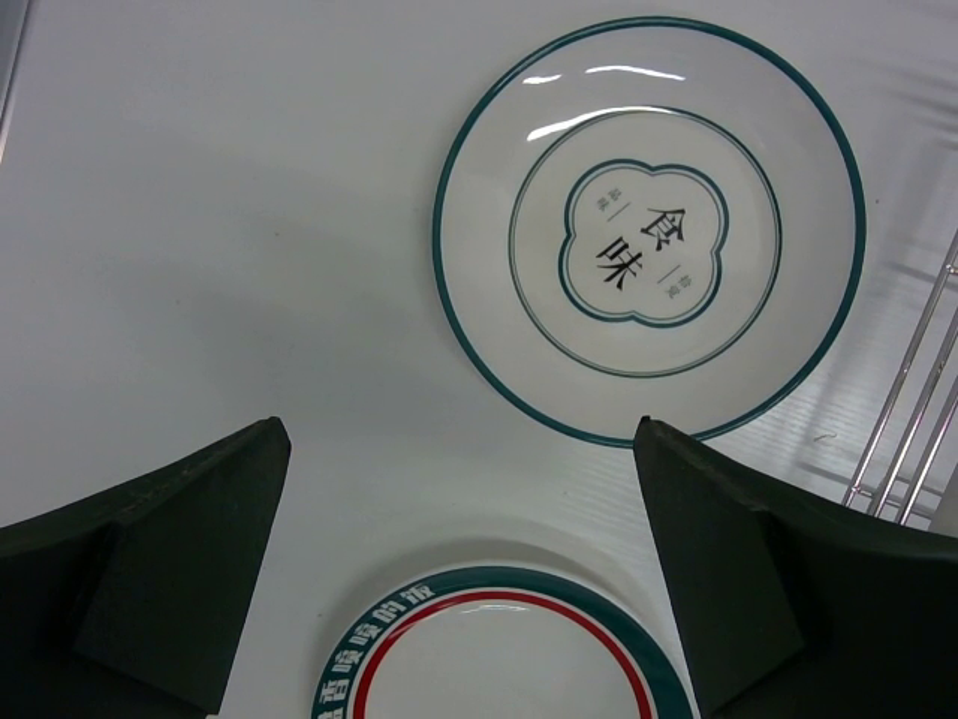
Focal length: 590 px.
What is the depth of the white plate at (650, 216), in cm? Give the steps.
Actual span: about 20.3 cm
Opposite edges: (433, 251), (863, 209)
Span in pixels = sqrt((863 - 433)^2 + (251 - 209)^2) = 432 px
Distance from the camera = focal length * actual span / span in pixels = 590 * 20.3 / 432 = 27.7 cm
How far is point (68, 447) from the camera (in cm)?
32.3
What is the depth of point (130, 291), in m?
0.315
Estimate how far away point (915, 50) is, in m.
0.278
